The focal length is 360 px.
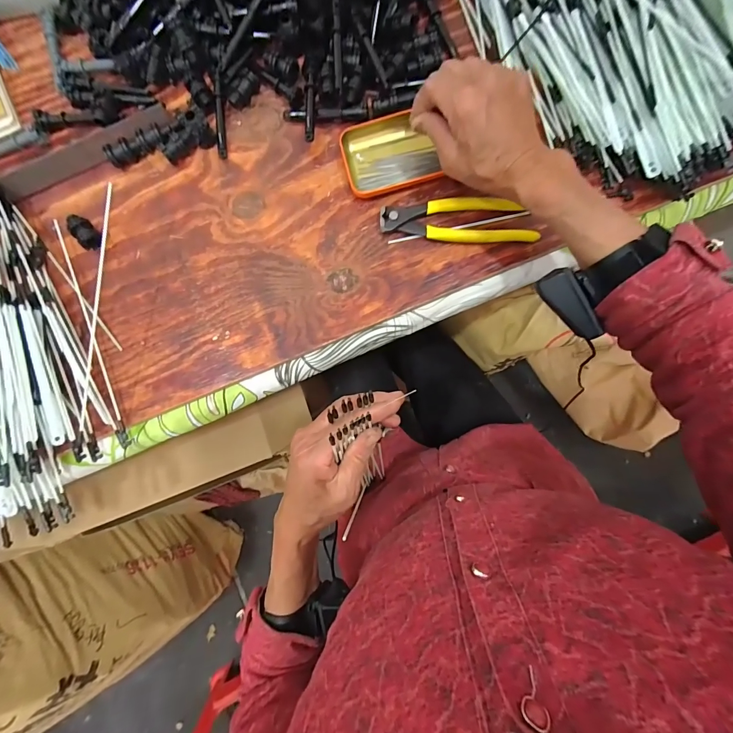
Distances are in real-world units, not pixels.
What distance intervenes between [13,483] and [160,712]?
4.416 feet

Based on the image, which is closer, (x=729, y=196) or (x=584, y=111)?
(x=584, y=111)

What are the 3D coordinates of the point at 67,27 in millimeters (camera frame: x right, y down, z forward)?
(-359, -407, 435)

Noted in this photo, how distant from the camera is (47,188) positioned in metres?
0.426

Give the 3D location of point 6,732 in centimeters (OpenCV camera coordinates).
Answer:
(-51.7, 52.6, 52.0)

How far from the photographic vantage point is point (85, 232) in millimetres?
404

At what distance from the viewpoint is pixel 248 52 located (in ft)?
1.362

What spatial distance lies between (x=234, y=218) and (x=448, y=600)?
1.361 feet

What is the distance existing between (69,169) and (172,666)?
144.9 centimetres

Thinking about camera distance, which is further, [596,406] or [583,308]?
[596,406]

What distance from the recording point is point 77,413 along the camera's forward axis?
388mm

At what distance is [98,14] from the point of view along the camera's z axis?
40.1cm

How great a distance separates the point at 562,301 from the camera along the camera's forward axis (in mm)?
331

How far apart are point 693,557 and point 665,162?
0.369 meters

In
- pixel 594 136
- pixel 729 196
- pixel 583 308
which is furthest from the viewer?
pixel 729 196

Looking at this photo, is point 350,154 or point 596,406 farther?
point 596,406

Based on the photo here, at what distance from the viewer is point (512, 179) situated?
12.23 inches

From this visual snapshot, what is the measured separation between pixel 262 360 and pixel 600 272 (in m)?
0.334

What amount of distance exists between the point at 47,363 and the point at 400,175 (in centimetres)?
42.3

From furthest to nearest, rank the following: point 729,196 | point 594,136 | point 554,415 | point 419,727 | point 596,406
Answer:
point 554,415
point 596,406
point 729,196
point 594,136
point 419,727

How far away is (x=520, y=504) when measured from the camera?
0.298 meters

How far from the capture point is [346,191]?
406mm

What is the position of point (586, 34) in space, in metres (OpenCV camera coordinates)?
(0.220, -0.332, 0.362)
